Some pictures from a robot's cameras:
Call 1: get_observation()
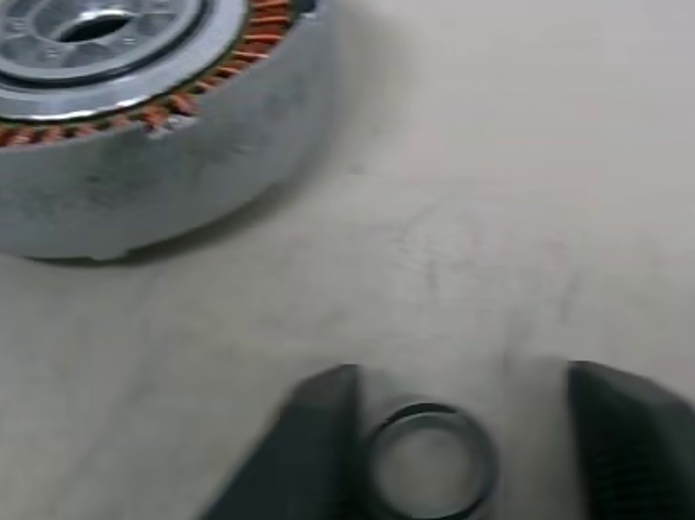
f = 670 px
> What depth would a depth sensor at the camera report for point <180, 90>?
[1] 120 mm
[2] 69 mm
1
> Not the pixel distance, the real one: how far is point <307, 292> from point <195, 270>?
22 mm
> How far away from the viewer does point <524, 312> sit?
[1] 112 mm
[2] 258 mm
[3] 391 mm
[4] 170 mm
1
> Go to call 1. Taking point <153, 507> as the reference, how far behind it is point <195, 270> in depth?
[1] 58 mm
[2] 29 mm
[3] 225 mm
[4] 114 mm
2
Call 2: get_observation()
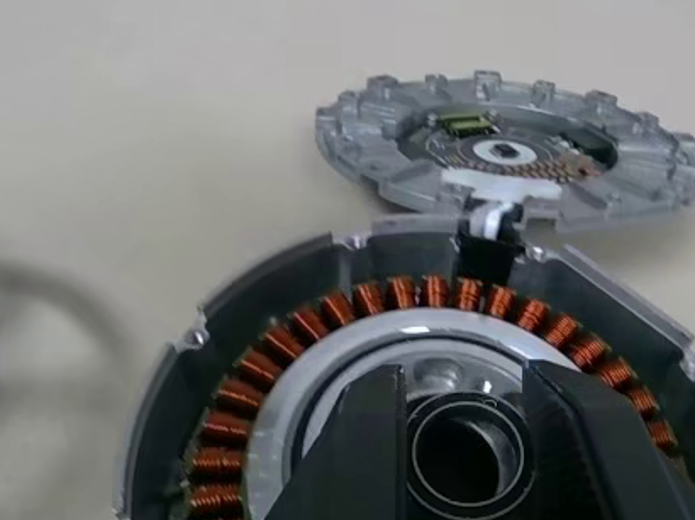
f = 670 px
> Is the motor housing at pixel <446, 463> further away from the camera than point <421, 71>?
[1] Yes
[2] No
2
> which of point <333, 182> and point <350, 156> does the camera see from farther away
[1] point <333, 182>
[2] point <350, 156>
1
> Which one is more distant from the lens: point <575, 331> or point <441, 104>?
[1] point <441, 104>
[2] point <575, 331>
1
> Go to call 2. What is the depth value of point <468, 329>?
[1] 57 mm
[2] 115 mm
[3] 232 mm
2
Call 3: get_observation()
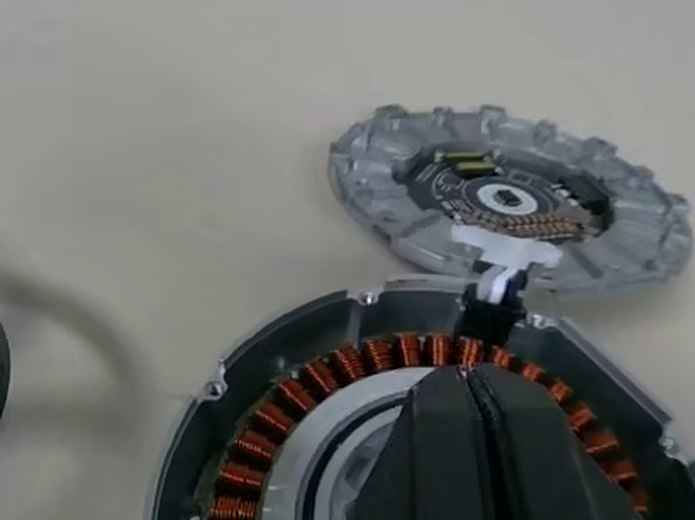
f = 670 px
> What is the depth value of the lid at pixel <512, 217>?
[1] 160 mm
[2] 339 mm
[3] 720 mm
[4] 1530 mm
1
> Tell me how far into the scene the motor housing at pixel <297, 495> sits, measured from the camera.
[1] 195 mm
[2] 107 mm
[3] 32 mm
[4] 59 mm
2
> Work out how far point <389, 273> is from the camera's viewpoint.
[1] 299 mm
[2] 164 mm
2
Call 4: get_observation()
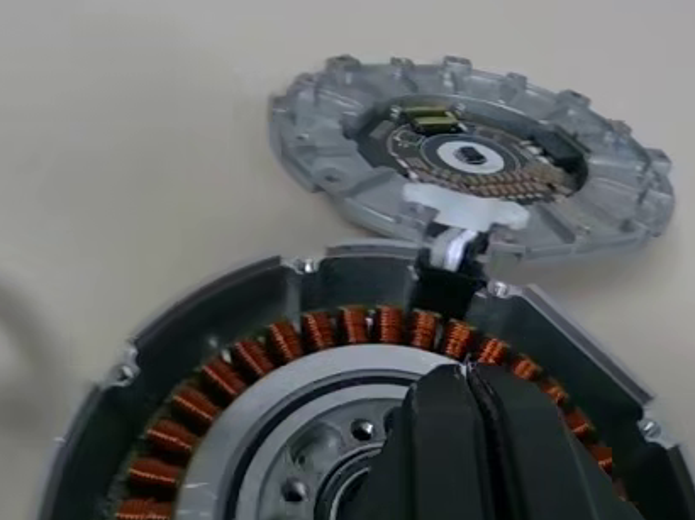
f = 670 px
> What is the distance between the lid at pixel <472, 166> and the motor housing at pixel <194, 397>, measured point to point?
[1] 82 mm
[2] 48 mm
1
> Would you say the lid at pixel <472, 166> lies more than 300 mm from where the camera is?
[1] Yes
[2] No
2
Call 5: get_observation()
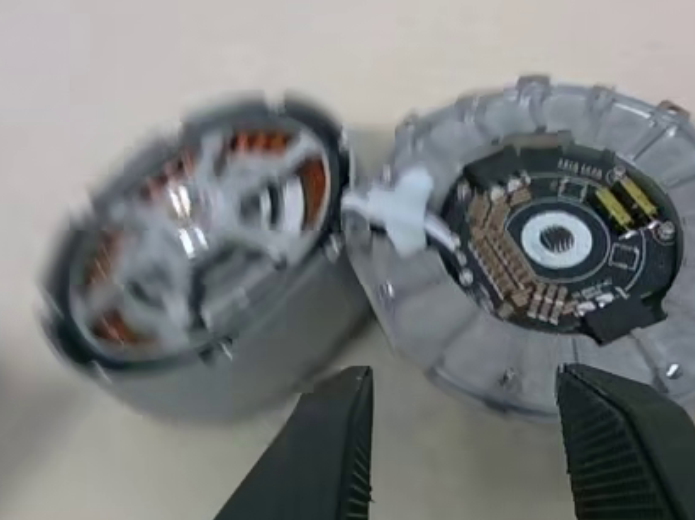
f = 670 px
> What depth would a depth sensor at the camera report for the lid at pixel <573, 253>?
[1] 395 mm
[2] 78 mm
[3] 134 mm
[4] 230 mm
3
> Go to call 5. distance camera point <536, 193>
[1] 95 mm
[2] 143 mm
2
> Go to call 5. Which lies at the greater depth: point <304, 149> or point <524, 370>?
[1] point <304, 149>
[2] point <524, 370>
1
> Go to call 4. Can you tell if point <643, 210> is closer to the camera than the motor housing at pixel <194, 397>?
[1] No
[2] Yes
1
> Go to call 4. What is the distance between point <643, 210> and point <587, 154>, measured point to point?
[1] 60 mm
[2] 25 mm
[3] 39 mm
2
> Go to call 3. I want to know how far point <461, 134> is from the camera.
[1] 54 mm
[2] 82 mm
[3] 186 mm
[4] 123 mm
3
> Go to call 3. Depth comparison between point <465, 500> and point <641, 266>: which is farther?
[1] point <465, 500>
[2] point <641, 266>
2
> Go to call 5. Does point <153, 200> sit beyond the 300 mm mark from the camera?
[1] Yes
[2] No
2
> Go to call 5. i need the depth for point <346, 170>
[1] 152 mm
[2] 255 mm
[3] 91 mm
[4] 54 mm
1
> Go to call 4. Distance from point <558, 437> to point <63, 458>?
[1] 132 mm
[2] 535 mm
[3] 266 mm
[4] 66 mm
4
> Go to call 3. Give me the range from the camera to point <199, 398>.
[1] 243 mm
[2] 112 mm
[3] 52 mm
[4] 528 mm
2
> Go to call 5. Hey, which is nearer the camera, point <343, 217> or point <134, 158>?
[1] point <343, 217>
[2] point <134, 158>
1
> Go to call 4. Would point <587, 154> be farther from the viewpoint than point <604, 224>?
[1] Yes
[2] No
1
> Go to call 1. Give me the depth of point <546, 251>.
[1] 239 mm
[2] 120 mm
2
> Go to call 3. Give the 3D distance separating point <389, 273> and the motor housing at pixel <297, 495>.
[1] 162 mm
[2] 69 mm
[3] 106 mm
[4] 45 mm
2
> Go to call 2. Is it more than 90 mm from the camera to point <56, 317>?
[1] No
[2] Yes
2
